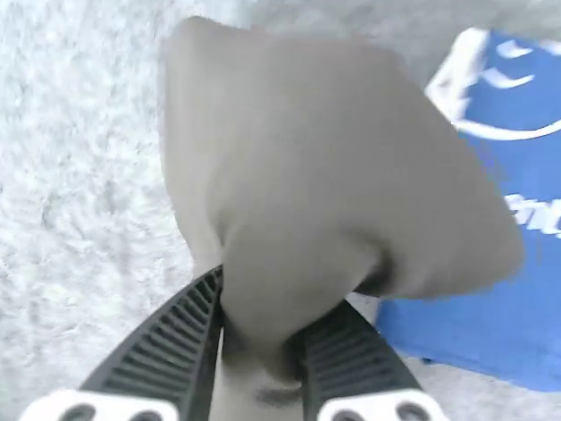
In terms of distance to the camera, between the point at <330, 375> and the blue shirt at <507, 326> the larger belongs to the blue shirt at <507, 326>.
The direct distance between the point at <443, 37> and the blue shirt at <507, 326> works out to 161 mm.
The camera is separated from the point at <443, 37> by 228 mm.
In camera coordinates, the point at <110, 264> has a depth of 264 mm.
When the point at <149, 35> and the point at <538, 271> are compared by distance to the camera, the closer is the point at <538, 271>.
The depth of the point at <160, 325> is 98 mm.
